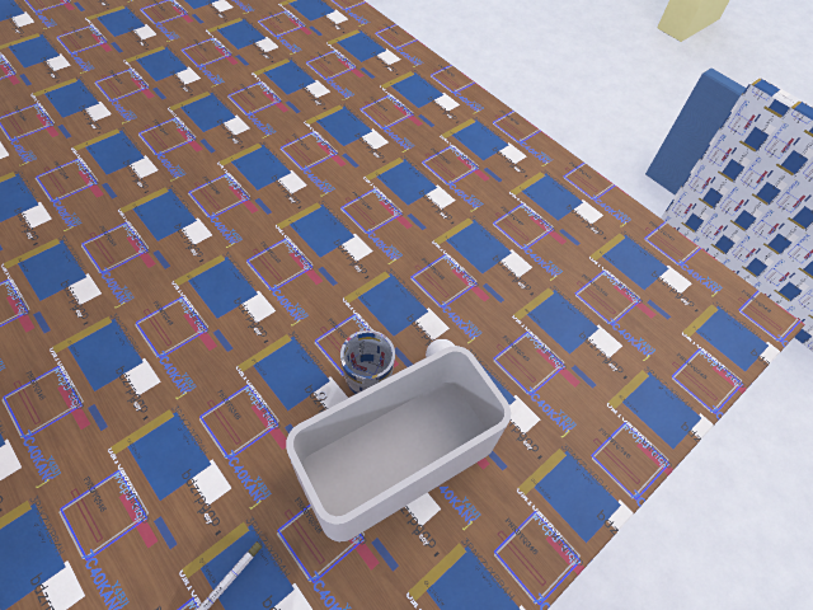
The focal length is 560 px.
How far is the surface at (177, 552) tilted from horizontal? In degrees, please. 0 degrees
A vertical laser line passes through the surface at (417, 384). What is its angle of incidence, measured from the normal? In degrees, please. 90 degrees
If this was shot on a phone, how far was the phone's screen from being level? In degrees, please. 33 degrees
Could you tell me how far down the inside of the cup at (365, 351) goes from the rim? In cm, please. 6 cm
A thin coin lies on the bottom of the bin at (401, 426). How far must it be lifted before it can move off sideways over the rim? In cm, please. 8 cm
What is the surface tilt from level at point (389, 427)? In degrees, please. 0 degrees
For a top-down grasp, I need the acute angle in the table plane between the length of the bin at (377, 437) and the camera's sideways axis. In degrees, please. 31 degrees
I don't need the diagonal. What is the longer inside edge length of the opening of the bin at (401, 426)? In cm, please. 21 cm
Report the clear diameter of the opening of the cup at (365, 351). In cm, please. 6 cm
